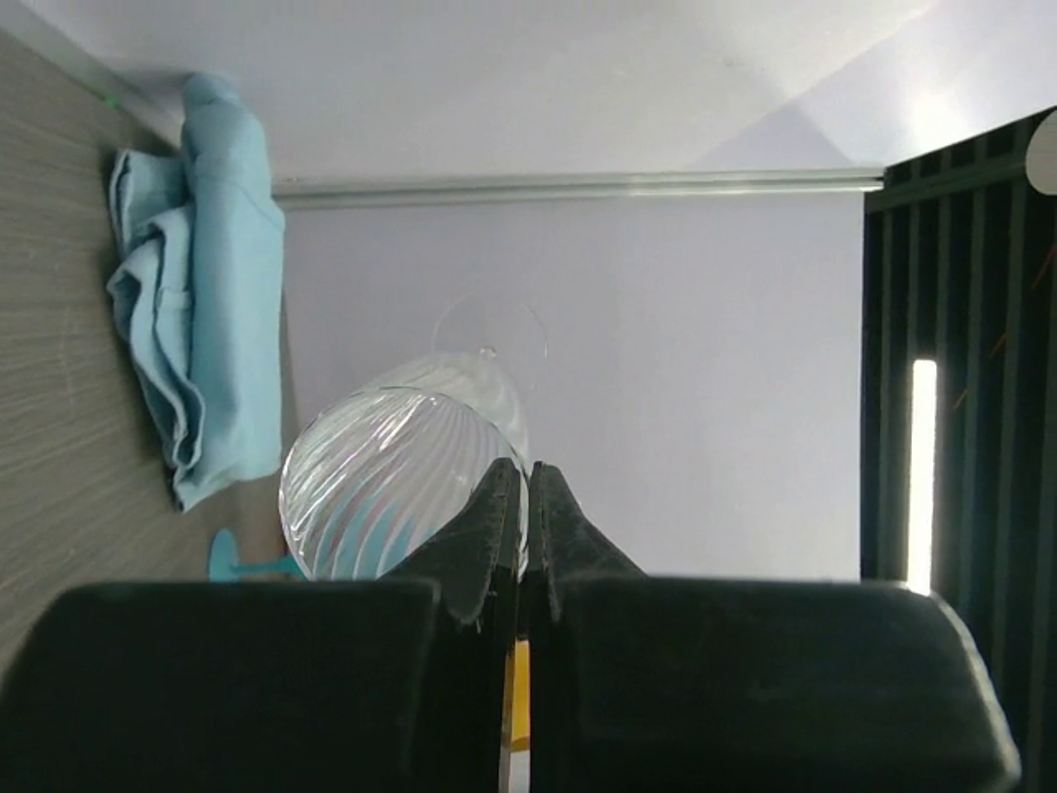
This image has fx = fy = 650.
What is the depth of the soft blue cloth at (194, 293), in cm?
49.4
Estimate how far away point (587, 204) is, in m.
1.000
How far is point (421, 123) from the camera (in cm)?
65.3
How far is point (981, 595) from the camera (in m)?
2.334
